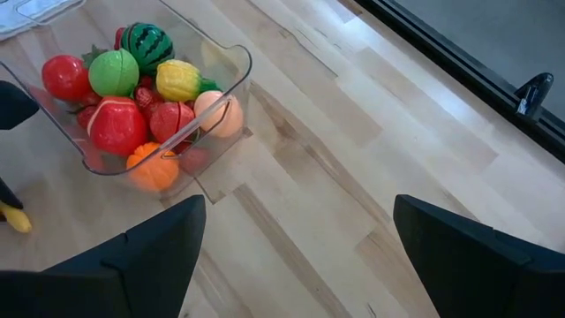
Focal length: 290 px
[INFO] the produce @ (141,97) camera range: 33 cm
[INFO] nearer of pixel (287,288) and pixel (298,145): pixel (287,288)
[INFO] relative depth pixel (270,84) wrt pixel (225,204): 7 cm
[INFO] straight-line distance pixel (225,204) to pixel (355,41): 30 cm
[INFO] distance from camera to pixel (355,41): 42 cm
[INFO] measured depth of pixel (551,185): 33 cm
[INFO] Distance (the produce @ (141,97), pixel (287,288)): 26 cm
